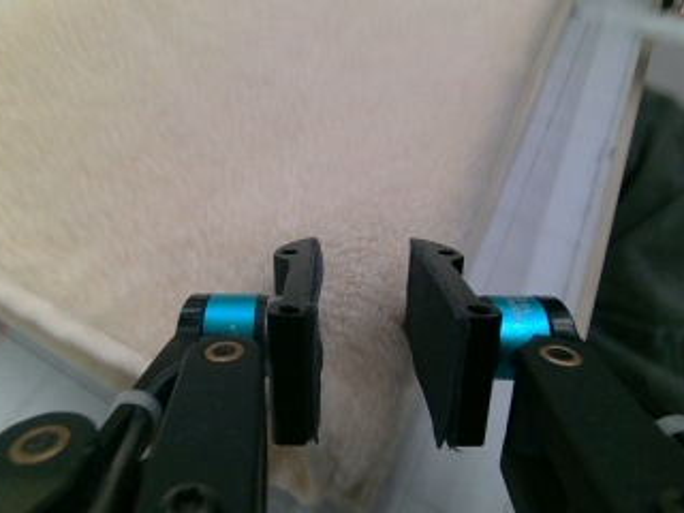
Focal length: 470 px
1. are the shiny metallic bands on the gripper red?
no, they're blue
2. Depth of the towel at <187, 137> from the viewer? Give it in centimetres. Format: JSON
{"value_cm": 17}
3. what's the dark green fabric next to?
It's at the right edge, next to a pale strip of floor or surface with a beige border.
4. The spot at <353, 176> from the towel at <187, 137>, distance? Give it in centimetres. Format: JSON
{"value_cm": 6}
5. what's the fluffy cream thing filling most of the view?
a plush blanket or towel
